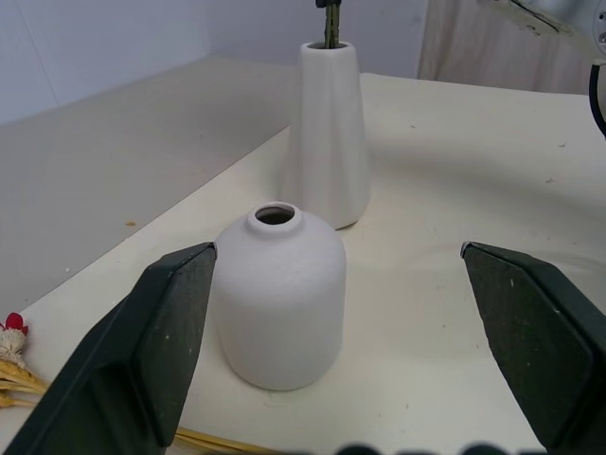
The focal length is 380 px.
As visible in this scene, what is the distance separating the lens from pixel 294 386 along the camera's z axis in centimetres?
20.4

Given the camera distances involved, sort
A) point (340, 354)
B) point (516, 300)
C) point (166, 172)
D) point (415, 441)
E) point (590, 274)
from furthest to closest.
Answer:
point (166, 172) > point (590, 274) > point (340, 354) > point (415, 441) > point (516, 300)

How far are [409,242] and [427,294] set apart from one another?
0.060m

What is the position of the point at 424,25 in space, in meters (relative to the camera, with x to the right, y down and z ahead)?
(0.335, -0.571, 1.022)

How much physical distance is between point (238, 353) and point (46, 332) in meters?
0.140

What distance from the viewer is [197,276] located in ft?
0.296

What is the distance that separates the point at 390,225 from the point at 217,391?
0.199 metres

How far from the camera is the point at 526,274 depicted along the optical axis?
0.076 meters

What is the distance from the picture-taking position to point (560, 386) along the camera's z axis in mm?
66

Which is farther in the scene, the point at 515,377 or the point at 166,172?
the point at 166,172

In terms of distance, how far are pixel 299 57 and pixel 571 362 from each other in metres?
0.258

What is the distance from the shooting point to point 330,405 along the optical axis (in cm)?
19.9

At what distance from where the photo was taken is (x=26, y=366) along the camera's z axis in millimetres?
214

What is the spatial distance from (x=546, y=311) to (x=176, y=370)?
0.072m

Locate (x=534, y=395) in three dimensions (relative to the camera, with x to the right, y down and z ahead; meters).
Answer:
(0.046, 0.033, 0.074)

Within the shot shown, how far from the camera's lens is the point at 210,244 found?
4.12 inches

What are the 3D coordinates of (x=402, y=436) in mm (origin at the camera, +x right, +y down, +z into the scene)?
(49, 102, 184)

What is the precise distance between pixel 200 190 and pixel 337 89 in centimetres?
18.7

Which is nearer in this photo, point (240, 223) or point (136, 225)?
point (240, 223)

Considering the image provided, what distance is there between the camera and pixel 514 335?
0.080 metres

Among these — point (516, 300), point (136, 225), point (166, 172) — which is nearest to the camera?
point (516, 300)

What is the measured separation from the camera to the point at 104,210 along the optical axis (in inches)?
14.14

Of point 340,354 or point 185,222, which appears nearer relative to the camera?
point 340,354
